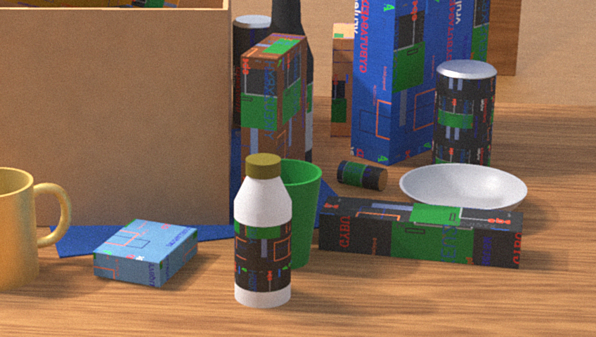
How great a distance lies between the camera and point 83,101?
116.2 cm

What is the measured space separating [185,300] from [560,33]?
12.619 feet

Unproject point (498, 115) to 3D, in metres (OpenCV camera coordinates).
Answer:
(0.260, -0.069, 1.567)

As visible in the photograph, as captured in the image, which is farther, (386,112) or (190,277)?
(386,112)

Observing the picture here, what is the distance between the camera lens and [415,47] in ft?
4.474

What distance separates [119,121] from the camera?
1.171 m

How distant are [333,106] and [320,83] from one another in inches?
100.57

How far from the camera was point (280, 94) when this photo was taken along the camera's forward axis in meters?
1.133

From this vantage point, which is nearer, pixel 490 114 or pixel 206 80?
pixel 206 80

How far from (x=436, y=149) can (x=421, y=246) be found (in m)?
0.234

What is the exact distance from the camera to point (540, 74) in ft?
13.579

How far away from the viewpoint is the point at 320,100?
1.619 meters

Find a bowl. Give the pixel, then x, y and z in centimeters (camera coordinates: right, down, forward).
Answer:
[463, 187], at (17.8, 2.0, 130.0)

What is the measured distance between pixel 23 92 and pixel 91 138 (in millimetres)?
78

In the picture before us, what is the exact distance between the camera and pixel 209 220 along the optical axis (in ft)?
3.975

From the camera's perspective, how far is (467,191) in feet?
4.252

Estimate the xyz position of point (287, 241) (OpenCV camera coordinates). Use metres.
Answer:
(-0.009, 0.063, 1.041)

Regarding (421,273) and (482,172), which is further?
(482,172)
